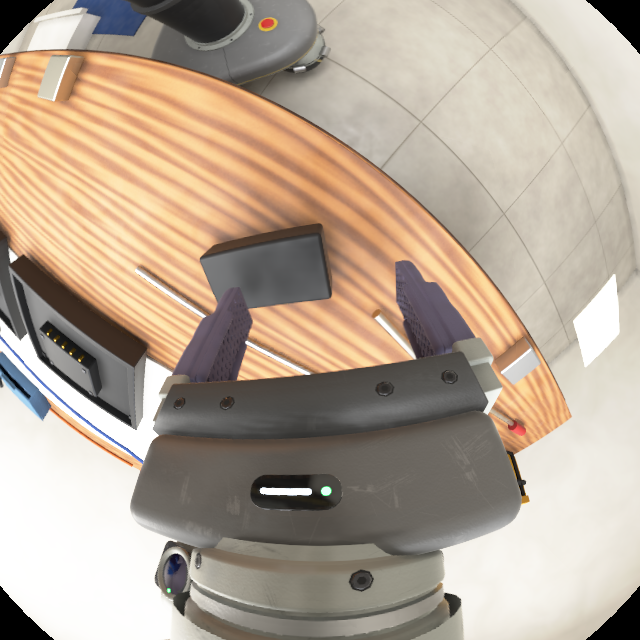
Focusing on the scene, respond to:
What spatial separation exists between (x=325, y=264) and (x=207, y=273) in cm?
8.6

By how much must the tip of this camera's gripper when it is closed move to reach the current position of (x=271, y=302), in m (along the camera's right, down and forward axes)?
(-0.035, 0.004, 0.029)

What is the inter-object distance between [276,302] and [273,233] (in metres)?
0.050

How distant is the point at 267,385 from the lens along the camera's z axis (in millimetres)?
68

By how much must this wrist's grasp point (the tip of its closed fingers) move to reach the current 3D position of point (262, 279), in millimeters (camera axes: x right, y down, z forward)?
(-39, -11, 17)

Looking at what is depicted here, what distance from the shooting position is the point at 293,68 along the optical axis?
459 millimetres

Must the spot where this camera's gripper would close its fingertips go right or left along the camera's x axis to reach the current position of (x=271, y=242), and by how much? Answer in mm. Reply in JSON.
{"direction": "left", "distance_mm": 31}

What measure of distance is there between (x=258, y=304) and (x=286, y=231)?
57 mm

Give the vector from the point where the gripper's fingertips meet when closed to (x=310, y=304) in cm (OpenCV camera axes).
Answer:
(-0.8, 0.3, 6.2)

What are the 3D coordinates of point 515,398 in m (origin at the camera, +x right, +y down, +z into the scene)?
(0.307, 0.123, 0.296)

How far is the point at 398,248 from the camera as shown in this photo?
178 mm

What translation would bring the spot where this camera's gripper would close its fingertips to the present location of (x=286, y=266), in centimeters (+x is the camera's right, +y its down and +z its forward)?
(-2.2, -1.9, 1.0)

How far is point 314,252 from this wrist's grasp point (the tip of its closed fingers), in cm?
2.7

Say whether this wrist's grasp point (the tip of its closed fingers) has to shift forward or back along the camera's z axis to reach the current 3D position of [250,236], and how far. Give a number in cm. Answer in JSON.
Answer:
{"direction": "forward", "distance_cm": 2.2}

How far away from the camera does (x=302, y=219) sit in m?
0.170

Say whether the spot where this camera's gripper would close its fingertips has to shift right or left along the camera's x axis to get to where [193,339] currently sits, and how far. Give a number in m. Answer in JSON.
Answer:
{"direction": "left", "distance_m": 0.061}

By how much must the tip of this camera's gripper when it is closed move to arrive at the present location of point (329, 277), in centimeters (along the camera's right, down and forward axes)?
(0.7, -1.3, 2.0)

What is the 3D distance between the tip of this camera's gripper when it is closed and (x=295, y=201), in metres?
0.069

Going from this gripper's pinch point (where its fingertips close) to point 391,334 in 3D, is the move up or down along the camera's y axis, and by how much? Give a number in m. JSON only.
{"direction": "down", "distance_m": 0.030}

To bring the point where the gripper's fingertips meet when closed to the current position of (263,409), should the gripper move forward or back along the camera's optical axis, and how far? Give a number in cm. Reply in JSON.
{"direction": "back", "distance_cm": 9.1}
